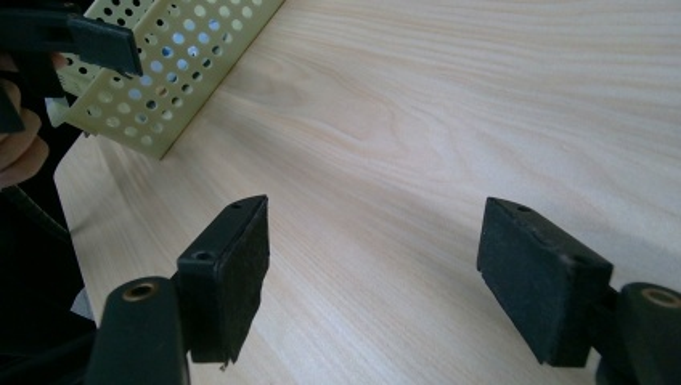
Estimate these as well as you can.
**Question:** Check if the surface at <349, 310> is closer to camera than the surface at <320, 125>. Write 1 for yes and 0 for no.
**Answer:** 1

**Question:** Okay, the surface at <426, 281> versus the surface at <203, 177>: which one's closer to the camera?
**Answer:** surface at <426, 281>

**Question:** How far off is the surface at <559, 138> from whoever took this picture (centimetres)? Just the number.
**Answer:** 15.1

**Question:** What's the distance from my viewpoint to the surface at <678, 121> (centimetres)? Just the number.
**Answer:** 13.1

**Question:** Compute the depth of the surface at <206, 61> in camera coordinates. Use centimetres. Just the number.
**Answer:** 33.0

